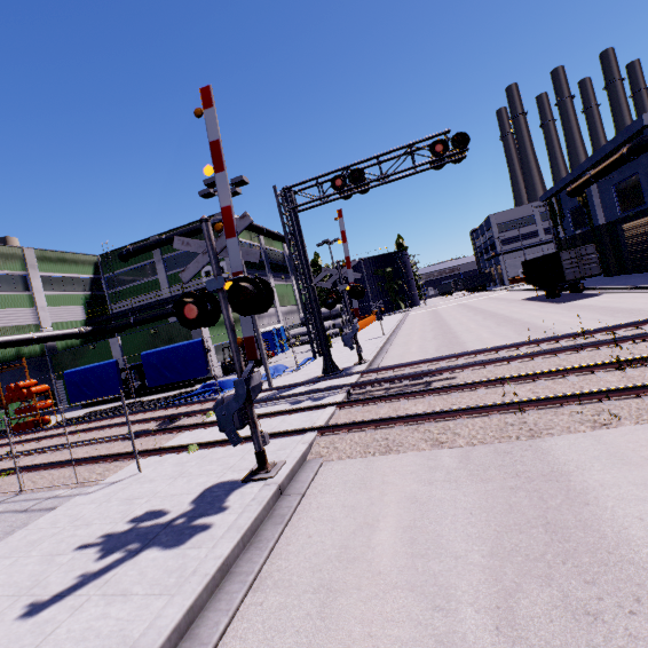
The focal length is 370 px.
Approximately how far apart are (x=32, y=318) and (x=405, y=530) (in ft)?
126

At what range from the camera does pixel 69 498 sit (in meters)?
8.91

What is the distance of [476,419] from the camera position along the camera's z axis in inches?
307

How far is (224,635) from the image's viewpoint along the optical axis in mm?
3884

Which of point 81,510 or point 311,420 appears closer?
point 81,510

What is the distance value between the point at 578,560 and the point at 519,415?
3.99 metres

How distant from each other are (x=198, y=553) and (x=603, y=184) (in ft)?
135

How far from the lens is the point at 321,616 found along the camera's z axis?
12.7 ft

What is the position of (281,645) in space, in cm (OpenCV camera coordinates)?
(-42, 312, 363)

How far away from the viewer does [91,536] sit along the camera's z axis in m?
6.25

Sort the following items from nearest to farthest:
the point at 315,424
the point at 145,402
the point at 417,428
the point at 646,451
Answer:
1. the point at 646,451
2. the point at 417,428
3. the point at 315,424
4. the point at 145,402

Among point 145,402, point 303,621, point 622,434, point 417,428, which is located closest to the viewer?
point 303,621

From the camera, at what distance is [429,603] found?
146 inches

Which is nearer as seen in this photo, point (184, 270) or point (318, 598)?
point (318, 598)

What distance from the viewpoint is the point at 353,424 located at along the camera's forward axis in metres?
8.80

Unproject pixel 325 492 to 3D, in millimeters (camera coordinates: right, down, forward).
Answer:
(21, 2936, 6453)

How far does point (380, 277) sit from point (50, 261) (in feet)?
182

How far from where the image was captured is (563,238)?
143 ft

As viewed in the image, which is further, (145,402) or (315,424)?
(145,402)

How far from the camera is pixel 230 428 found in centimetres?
693

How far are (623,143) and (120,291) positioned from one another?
4725cm

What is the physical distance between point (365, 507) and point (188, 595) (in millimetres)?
2664

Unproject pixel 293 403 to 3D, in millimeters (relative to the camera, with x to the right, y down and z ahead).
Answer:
(-1072, 2754, 12771)
